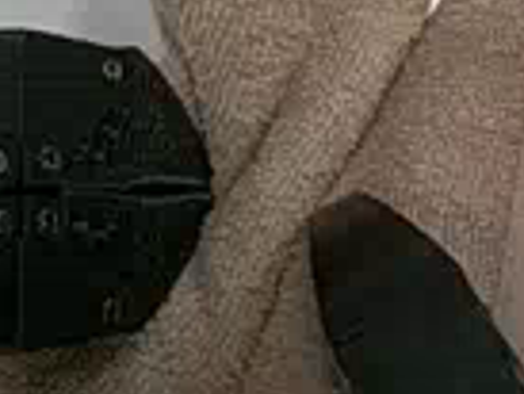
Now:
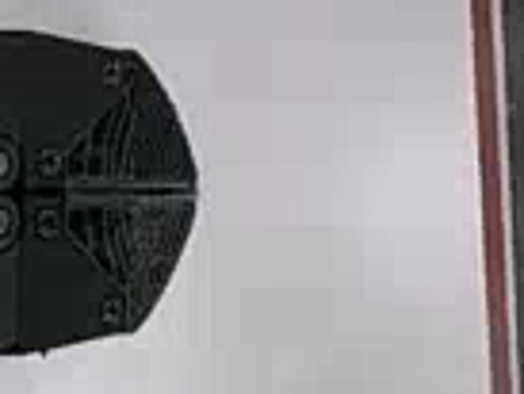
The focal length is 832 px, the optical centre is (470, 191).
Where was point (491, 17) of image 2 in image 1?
out of view
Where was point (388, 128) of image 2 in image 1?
out of view
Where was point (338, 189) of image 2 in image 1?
out of view
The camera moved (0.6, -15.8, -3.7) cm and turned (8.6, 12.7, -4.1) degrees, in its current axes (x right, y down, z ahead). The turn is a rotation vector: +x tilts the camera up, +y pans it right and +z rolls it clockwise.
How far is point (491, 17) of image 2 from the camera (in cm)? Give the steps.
In image 1: out of view, so can't triangulate
Depth: about 297.1 cm
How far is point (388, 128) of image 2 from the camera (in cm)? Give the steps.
In image 1: out of view, so can't triangulate
Depth: about 39.7 cm
